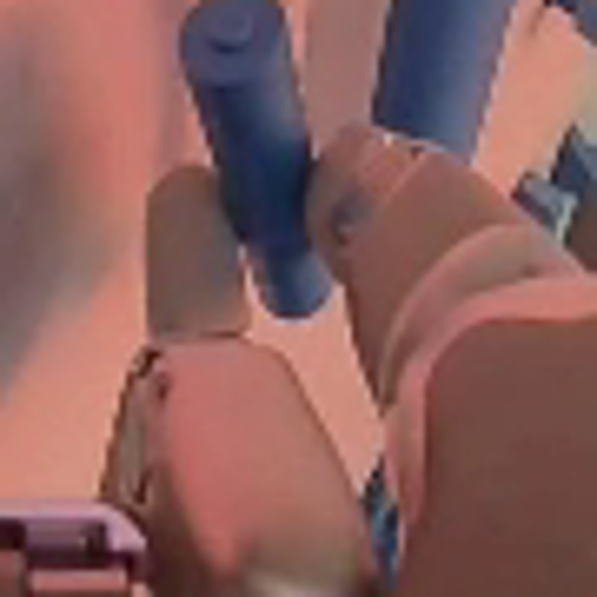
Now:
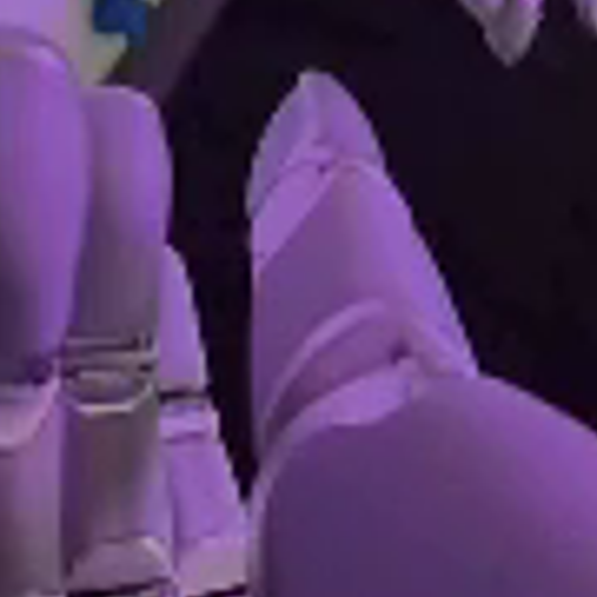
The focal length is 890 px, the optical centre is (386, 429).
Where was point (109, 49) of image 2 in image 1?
hidden
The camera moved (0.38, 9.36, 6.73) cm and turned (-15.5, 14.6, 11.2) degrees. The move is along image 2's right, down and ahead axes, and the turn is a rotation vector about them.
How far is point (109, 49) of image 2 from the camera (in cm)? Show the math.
Same point in image 1: hidden, so can't triangulate
Estimated depth ≈ 36.8 cm
